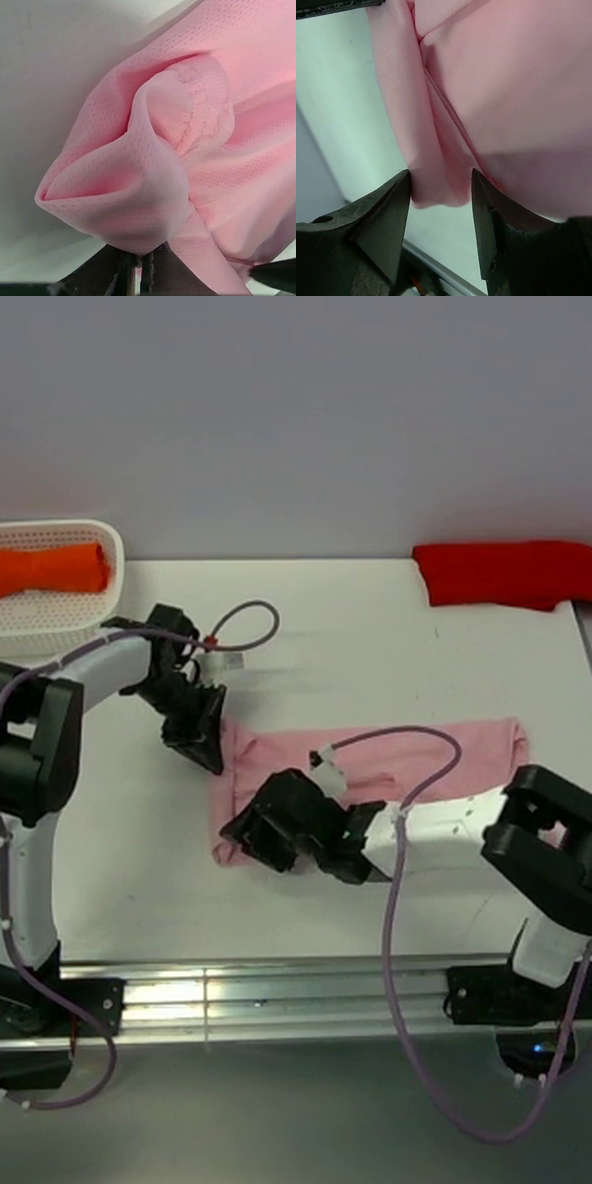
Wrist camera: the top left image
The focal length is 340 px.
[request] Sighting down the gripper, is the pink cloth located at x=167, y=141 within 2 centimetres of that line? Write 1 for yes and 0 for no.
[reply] 0
